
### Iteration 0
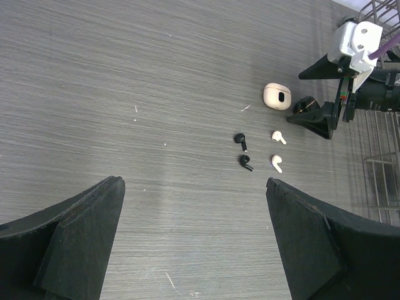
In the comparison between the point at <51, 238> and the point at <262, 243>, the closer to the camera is the point at <51, 238>.
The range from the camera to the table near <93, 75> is 13.7 in.
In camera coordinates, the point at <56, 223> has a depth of 3.1 in.
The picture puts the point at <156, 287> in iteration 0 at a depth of 12.5 in.

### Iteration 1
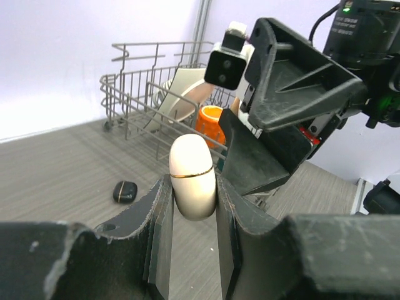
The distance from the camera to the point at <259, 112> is 5.5 in.
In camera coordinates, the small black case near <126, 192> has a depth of 18.8 in.

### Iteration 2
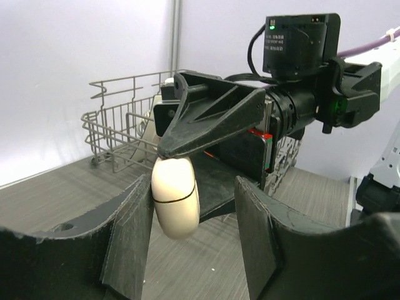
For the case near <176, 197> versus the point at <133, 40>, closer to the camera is the case near <176, 197>.
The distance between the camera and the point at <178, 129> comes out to 6.1 in.

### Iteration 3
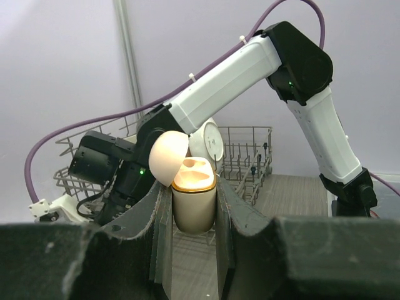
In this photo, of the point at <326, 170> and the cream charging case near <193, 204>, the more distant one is the point at <326, 170>.
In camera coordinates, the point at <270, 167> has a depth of 33.1 in.
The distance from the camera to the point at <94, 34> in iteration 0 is 14.2 in.
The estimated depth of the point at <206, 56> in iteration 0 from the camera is 16.6 in.
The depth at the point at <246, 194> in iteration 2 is 4.4 in.
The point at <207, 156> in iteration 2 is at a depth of 8.9 in.
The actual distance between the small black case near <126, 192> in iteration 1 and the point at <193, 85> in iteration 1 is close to 11.0 in.
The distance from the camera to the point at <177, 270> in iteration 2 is 16.2 in.
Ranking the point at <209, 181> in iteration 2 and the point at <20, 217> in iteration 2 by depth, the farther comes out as the point at <20, 217> in iteration 2.
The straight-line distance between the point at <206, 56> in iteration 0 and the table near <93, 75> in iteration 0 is 7.4 in.
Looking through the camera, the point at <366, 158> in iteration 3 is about 29.5 in away.
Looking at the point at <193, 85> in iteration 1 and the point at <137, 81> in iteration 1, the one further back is the point at <137, 81> in iteration 1.
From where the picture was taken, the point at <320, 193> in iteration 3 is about 27.3 in away.
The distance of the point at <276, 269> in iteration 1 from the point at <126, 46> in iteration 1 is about 31.8 in.
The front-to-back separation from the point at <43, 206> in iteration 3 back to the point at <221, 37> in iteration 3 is 19.4 in.
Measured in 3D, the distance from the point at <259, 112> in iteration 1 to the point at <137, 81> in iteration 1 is 27.1 in.
